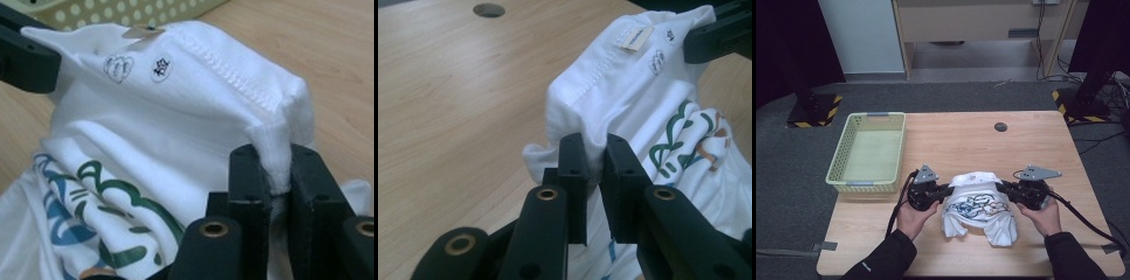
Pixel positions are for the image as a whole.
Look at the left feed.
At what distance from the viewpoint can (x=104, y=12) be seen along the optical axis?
0.36 meters

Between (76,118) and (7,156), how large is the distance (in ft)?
0.65

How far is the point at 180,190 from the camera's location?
0.11m

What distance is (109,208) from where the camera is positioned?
0.14 metres

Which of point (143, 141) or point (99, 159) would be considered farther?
point (99, 159)

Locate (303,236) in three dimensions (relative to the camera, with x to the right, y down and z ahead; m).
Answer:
(0.025, 0.021, 0.072)

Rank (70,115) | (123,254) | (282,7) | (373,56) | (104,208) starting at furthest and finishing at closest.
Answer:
(282,7) > (373,56) > (70,115) > (104,208) > (123,254)

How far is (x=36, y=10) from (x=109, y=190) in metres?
0.25

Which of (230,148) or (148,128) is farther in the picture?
(148,128)

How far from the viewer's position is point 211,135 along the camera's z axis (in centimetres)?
10.0

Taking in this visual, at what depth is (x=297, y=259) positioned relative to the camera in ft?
0.25

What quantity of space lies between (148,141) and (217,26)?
330 mm

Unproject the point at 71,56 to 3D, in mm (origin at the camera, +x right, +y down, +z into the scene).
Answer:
(-47, -35, 159)

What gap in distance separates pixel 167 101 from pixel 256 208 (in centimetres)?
4.9

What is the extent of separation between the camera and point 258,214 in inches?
2.71

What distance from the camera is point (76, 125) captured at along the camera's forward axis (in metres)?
0.16

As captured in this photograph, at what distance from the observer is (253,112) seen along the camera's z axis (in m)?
0.09
